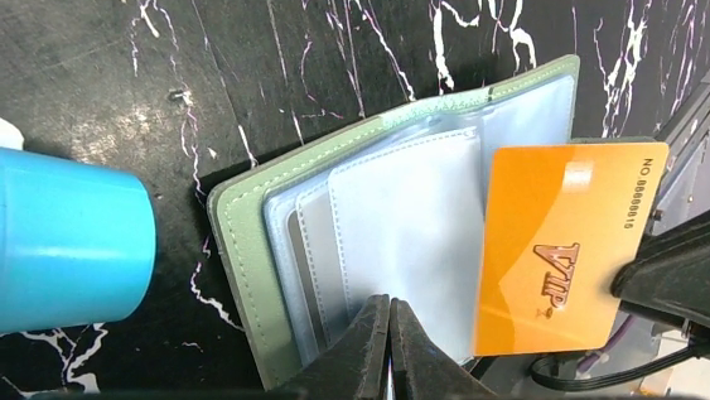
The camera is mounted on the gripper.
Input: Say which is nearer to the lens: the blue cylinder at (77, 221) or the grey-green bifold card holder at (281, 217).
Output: the blue cylinder
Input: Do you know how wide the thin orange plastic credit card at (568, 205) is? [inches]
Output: 2.0in
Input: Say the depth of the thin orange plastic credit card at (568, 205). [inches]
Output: 6.1in
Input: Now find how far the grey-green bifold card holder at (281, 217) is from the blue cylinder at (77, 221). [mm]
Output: 52mm
